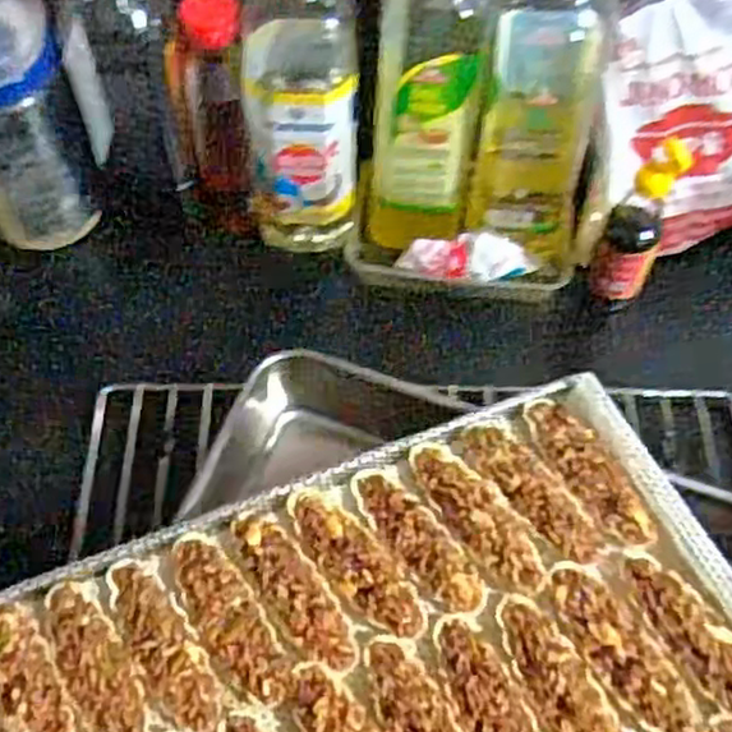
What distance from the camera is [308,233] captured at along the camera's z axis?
722 mm

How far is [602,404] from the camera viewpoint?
0.53 meters

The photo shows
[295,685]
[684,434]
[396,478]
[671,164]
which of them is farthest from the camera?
[684,434]

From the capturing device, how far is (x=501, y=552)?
47.5 centimetres

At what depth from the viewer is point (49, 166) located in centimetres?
65.1

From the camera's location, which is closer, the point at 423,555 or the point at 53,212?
the point at 423,555

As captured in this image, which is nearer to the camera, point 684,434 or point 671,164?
point 671,164

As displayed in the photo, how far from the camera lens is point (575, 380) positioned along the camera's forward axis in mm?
543

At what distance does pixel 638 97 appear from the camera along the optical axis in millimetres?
656

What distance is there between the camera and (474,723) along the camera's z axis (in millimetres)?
429

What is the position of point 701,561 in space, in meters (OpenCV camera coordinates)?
(0.178, 0.104, 0.481)

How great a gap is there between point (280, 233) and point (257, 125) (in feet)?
0.36

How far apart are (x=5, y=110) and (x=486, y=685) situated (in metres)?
0.48

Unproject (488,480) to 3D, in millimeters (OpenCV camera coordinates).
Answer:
(69, 65, 504)

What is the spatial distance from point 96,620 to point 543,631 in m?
0.23

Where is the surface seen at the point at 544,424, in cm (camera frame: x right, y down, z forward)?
(10.5, 3.5, 52.9)

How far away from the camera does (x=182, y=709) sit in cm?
43.6

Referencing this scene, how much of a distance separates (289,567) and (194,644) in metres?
0.06

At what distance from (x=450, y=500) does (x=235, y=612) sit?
0.13 meters

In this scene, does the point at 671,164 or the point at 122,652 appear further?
the point at 671,164

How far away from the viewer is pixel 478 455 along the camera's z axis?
51.5 cm

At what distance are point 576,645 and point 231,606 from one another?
178mm

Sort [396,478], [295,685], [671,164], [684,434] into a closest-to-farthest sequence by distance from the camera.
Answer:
[295,685] → [396,478] → [671,164] → [684,434]
